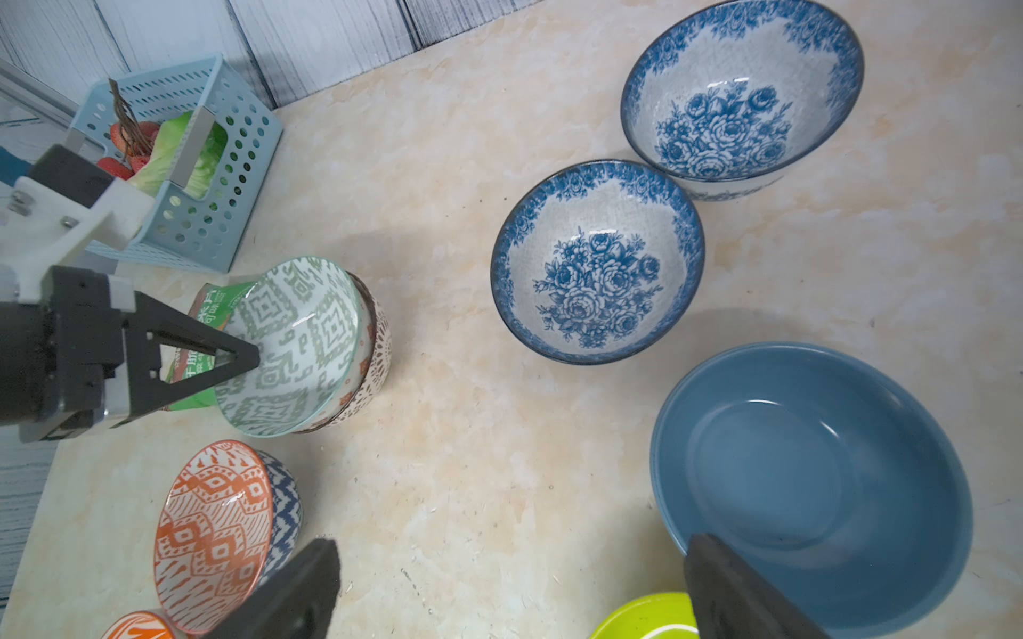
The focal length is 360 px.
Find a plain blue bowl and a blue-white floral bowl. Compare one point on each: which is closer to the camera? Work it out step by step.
Plain blue bowl: pixel (804, 462), depth ≈ 18.6 cm
Blue-white floral bowl: pixel (598, 249), depth ≈ 25.9 cm
Comparison: 18.6 < 25.9
Closer to the camera: plain blue bowl
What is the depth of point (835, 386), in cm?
17.1
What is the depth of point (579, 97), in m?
0.305
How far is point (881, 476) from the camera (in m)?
0.165
